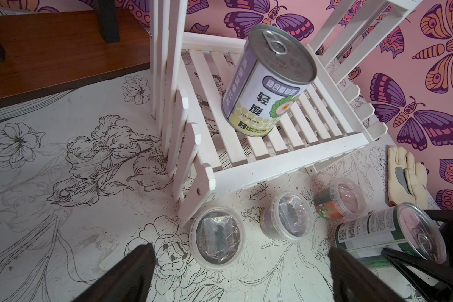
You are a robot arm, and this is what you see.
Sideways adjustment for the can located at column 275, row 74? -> Just about 1.1in right.
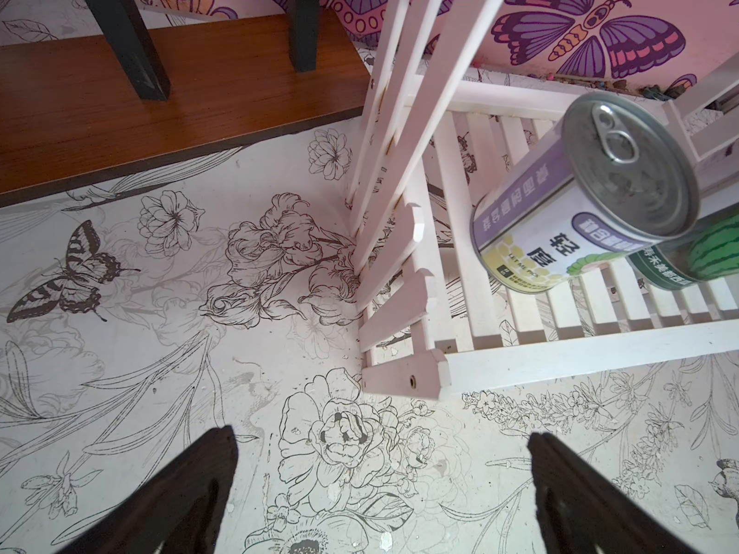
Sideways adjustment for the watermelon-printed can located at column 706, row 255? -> Just about 8.1in right.
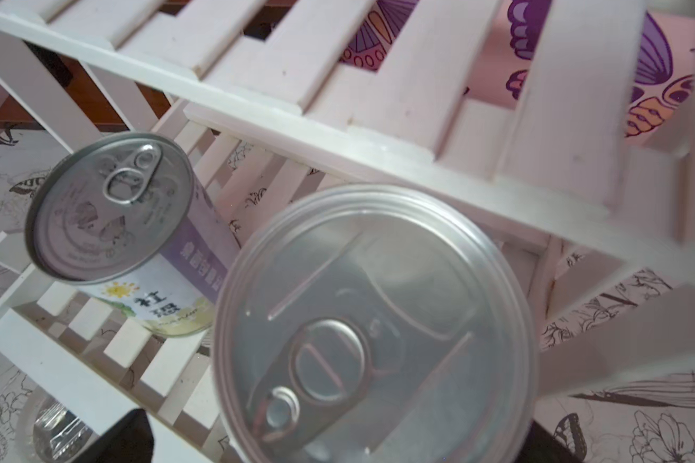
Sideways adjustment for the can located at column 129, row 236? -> Just about 3.2in left.
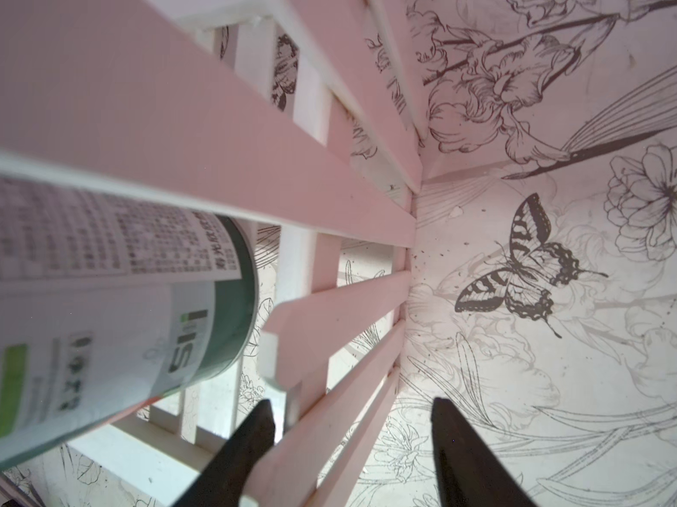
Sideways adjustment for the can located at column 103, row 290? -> Just about 2.3in left.
